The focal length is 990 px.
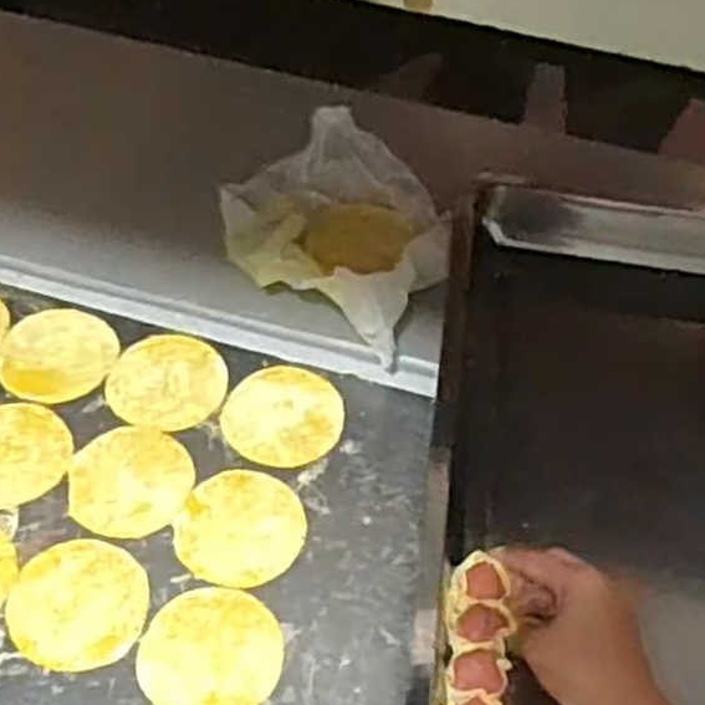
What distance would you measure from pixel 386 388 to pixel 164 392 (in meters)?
0.157

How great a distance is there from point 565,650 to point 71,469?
0.336 metres

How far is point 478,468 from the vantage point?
669 millimetres

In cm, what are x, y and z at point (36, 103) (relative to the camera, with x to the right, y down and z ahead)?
(-27.8, -21.8, 88.6)

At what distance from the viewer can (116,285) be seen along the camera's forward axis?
2.514ft

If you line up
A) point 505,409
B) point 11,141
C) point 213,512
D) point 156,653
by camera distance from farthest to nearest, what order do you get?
point 11,141 > point 505,409 > point 213,512 > point 156,653

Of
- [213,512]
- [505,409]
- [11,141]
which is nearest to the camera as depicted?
[213,512]

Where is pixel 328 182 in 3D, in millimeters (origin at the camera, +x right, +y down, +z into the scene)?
(-19, -136, 812)

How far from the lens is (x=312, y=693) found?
1.844ft

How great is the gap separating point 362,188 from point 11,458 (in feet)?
1.133

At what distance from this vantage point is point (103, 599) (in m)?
0.593

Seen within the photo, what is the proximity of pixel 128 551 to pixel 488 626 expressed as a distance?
0.226m

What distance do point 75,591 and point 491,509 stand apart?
0.271 metres

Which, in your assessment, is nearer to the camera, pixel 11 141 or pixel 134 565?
pixel 134 565

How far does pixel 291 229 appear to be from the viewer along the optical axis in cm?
75.5

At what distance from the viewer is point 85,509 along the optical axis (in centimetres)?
63.1

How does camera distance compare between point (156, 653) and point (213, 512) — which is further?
point (213, 512)

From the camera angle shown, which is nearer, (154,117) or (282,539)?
(282,539)

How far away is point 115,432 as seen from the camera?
2.200 ft

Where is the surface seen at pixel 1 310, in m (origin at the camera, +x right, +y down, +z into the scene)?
(-0.259, -0.031, 0.733)

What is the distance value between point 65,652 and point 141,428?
164 millimetres

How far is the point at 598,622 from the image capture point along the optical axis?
0.504 metres

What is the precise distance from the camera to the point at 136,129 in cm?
87.1
